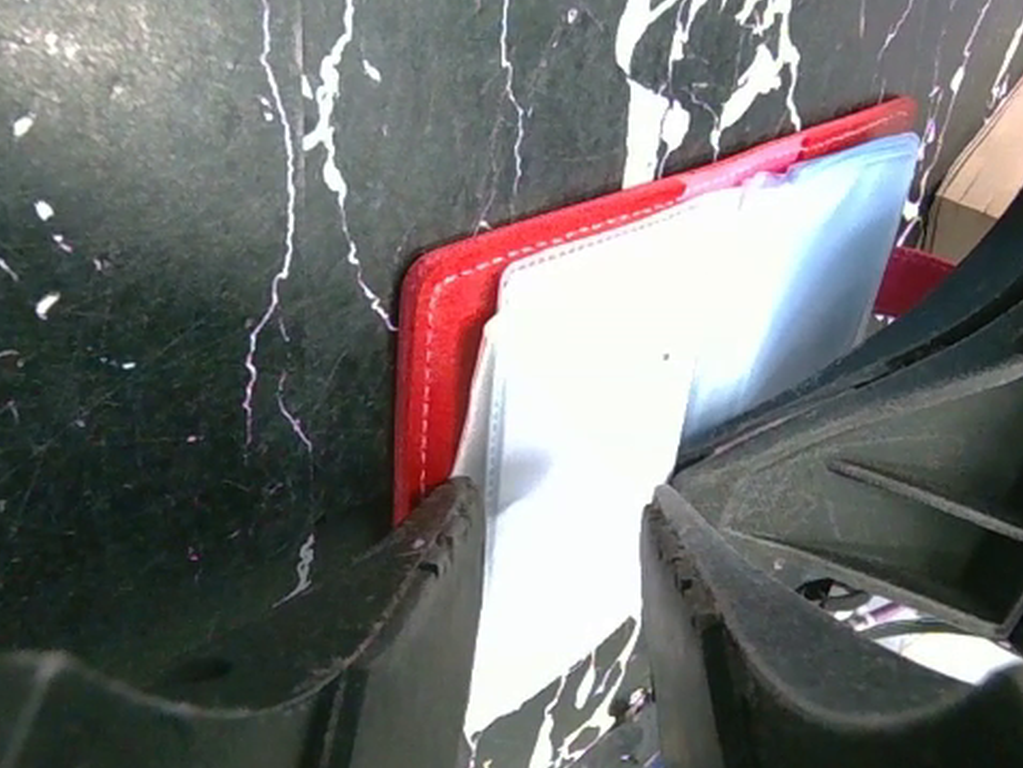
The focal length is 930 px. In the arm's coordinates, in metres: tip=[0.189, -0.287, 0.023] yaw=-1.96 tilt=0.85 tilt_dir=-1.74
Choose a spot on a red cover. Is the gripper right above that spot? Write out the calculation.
Red cover: pixel (453, 279)
Going straight down, the gripper lands at: (530, 482)
Gap right in the picture ≈ -0.008 m
Gap up in the picture ≈ 0.041 m
Picture right, in the arm's axes = (cos(yaw), sin(yaw)) = (cos(-1.96), sin(-1.96)) = (-0.379, -0.925)
Picture up, in the arm's axes = (-sin(yaw), cos(yaw)) = (0.925, -0.379)
Move = gap right × picture right + gap up × picture up = -0.008 × (-0.379, -0.925) + 0.041 × (0.925, -0.379) = (0.041, -0.008) m
New position = tip + move = (0.189, -0.287) + (0.041, -0.008) = (0.230, -0.295) m
Length of the move = √(0.041² + (-0.008)²) = 0.042 m
Lined up (within 0.02 m)? 0.042 ≥ 0.02, so no
